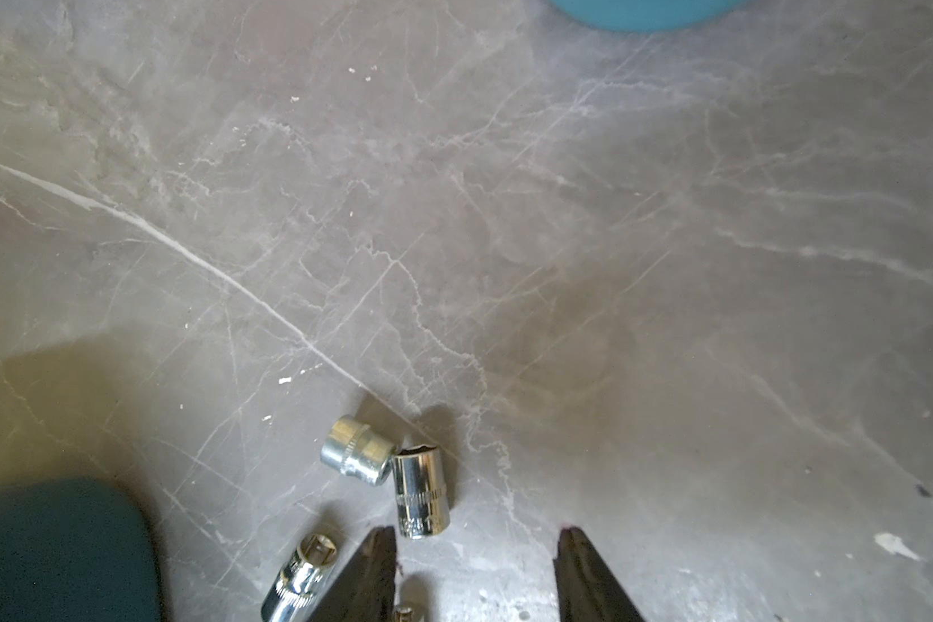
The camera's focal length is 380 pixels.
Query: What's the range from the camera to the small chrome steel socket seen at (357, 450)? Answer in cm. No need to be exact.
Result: 13 centimeters.
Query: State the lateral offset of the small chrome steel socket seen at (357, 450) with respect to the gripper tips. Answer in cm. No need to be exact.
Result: 4 centimeters left.
